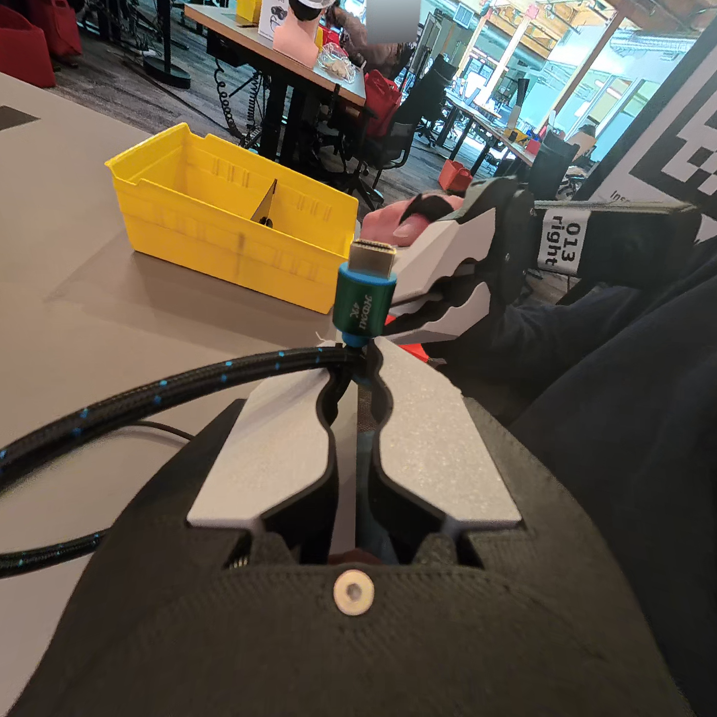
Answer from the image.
Depth to pixel (519, 518), please. -> 0.062 m
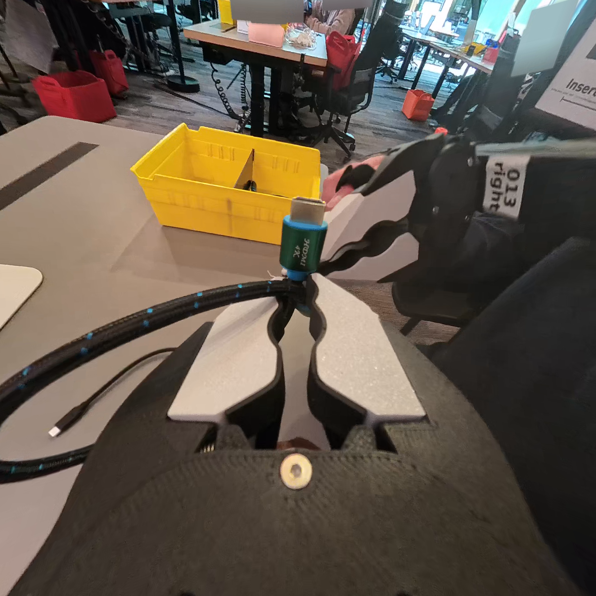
Depth to pixel (337, 191), please. -> 0.199 m
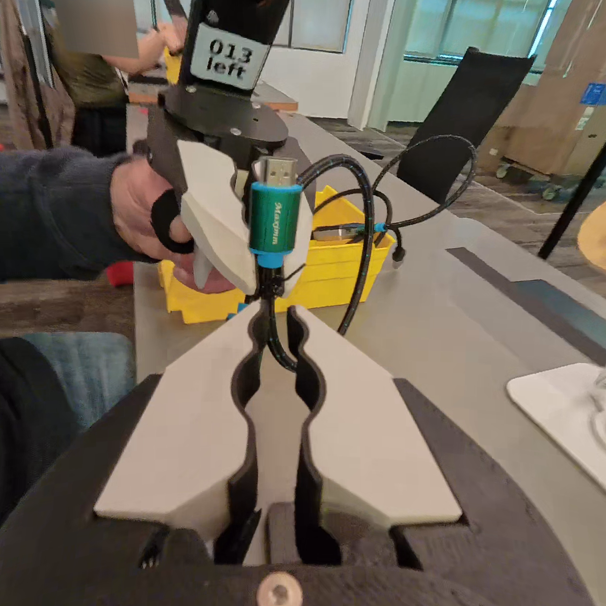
Depth to pixel (144, 312), please. -> 0.470 m
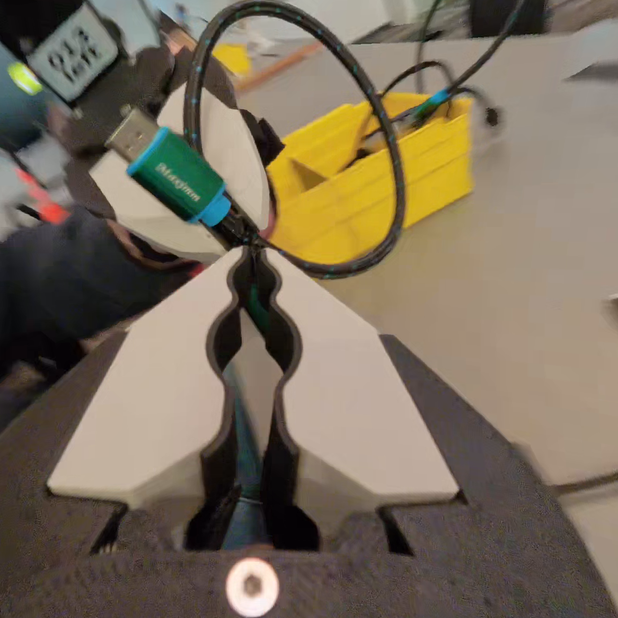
Depth to pixel (491, 261), please. -> 0.414 m
